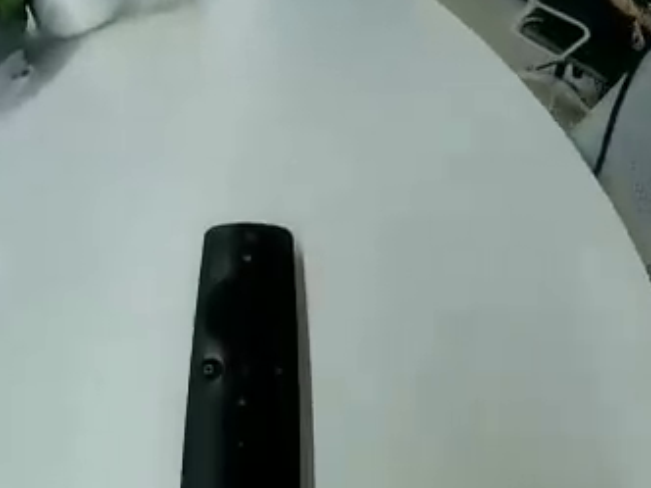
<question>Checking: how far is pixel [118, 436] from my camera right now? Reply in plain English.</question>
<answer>I'd say 5.3 in.</answer>
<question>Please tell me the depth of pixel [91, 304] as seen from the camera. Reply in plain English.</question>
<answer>I'd estimate 6.7 in.</answer>
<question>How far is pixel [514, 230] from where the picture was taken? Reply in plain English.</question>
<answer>Maybe 8.2 in.</answer>
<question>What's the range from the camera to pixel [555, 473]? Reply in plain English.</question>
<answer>The camera is 5.3 in from pixel [555, 473].</answer>
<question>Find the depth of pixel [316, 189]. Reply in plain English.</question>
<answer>It's roughly 8.5 in from the lens.</answer>
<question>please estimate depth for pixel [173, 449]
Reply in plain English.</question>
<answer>Approximately 5.3 in.</answer>
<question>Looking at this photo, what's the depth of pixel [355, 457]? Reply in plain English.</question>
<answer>5.4 in, roughly.</answer>
